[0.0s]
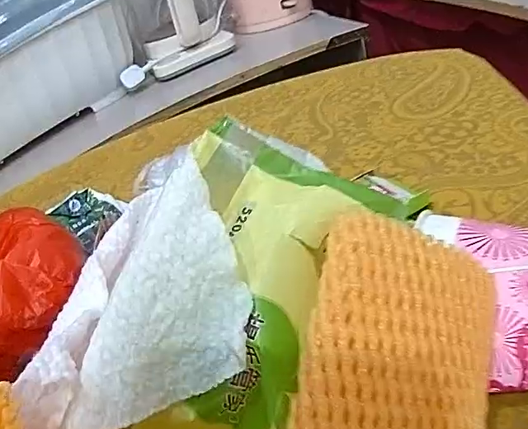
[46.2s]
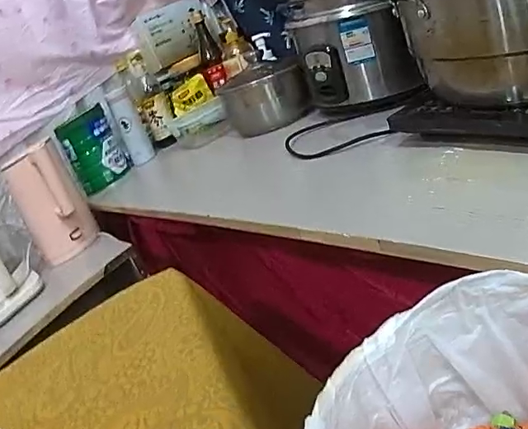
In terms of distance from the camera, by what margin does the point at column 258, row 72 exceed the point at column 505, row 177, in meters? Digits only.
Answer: 0.473
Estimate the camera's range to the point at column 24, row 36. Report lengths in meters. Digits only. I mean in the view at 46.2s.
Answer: 1.078
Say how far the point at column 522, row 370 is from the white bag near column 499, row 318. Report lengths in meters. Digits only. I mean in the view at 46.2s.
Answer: 0.058
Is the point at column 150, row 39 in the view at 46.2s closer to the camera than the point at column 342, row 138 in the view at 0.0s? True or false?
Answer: False.
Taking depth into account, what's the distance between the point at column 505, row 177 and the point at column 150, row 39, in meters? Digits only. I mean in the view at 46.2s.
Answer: 1.083
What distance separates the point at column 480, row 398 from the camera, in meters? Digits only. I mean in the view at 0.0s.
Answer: 0.146
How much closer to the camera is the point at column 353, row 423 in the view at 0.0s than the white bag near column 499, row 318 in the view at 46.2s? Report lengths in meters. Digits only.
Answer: 0.238
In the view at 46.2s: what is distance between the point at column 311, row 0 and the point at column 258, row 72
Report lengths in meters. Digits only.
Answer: 0.195
